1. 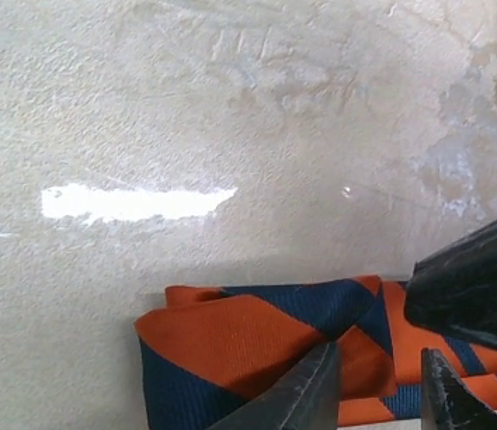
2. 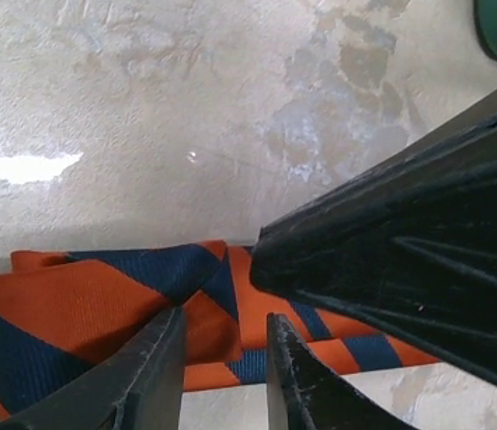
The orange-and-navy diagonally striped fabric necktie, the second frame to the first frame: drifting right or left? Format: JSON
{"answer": "right"}
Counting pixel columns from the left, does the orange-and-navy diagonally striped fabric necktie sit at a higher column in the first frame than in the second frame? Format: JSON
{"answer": "yes"}
